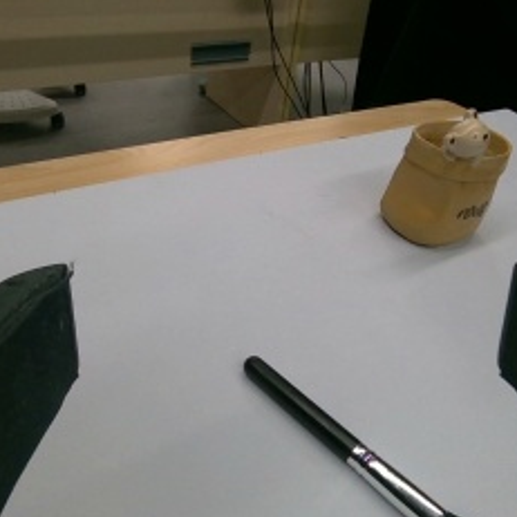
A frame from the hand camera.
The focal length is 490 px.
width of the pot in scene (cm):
7.4
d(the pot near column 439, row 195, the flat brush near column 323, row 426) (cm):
20.4
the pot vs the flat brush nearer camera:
flat brush
